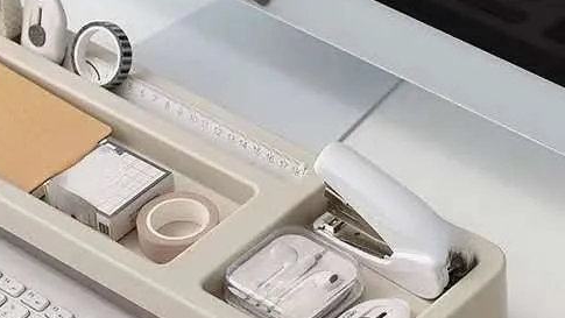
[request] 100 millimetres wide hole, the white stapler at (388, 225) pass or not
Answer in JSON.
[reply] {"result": true}
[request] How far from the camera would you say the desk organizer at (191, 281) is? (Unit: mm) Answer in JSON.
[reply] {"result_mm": 1330}
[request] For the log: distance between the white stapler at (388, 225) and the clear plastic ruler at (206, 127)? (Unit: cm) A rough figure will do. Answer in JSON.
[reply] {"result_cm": 13}
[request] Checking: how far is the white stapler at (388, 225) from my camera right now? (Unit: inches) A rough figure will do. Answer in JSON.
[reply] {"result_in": 52}
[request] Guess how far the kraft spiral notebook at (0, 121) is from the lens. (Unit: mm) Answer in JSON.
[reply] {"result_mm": 1429}
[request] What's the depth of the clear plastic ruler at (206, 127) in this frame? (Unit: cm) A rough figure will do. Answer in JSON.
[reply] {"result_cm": 141}
